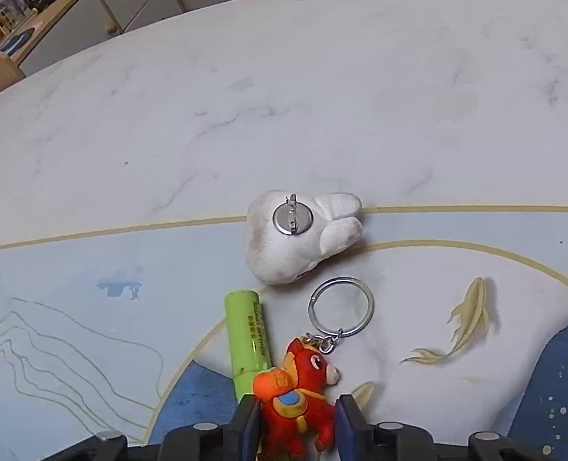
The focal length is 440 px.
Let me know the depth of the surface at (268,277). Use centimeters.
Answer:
20.0 centimeters.
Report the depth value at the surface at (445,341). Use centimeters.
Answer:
17.3 centimeters.
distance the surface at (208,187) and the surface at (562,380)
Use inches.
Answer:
8.7 inches.
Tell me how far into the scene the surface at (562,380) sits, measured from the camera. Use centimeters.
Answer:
14.7 centimeters.
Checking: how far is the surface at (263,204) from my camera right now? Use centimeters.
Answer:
21.3 centimeters.
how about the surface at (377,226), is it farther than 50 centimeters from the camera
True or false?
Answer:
False.
